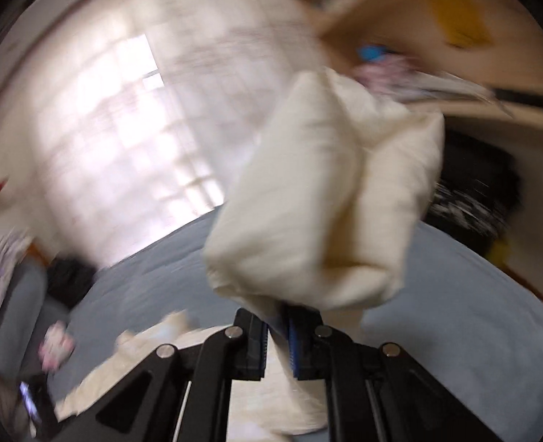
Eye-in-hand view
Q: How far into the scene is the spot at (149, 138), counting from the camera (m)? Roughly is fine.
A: 1.06
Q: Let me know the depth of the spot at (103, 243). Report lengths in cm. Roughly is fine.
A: 118
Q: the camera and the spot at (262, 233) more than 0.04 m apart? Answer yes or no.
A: Yes
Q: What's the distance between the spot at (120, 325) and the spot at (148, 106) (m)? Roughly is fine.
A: 1.09
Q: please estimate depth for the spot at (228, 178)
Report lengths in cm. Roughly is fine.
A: 123
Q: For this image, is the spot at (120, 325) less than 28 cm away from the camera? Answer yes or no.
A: No
